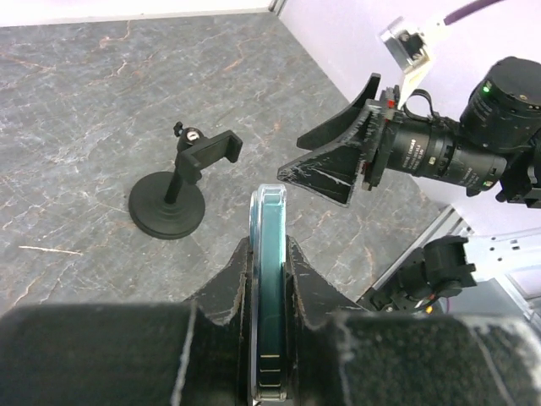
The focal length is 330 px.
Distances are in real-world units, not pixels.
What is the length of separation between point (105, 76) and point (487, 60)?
0.73m

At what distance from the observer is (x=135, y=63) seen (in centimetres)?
61.7

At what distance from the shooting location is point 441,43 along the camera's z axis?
27.63 inches

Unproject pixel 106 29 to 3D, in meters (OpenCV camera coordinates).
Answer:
(-0.322, -0.334, 0.626)

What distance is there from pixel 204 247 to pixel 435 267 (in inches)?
14.72

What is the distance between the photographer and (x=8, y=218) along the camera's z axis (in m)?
0.41

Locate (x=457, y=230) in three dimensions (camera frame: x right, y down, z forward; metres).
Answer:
(0.442, 0.064, 0.798)

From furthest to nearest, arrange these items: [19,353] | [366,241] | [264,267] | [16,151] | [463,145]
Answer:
[366,241], [16,151], [463,145], [264,267], [19,353]

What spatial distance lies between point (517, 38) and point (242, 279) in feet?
2.54

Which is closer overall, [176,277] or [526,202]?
[526,202]

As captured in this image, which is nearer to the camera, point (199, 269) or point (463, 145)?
point (463, 145)

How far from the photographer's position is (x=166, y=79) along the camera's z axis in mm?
631

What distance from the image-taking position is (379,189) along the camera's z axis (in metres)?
0.75

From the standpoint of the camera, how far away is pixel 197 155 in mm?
347

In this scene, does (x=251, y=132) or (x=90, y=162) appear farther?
(x=251, y=132)

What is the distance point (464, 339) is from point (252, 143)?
2.073 ft

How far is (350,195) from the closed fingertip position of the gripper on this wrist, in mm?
186

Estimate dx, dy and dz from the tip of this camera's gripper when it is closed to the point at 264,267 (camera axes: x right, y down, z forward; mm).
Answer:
(-2, 3, -34)

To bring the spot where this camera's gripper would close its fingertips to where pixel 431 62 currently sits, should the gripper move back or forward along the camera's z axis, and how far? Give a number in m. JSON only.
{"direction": "forward", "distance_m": 0.134}

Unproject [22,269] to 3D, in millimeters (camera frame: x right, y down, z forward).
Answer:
(-303, 78, 393)

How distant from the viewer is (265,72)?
0.77 metres

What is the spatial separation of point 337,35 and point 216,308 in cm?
93.0

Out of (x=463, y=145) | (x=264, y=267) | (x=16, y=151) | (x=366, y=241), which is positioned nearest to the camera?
(x=264, y=267)

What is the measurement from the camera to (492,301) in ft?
2.41

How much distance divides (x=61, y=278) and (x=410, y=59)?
17.89 inches

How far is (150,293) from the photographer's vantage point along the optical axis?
1.446 ft

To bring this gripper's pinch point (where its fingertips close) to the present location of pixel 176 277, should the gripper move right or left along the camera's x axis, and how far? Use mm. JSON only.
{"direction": "left", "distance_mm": 138}
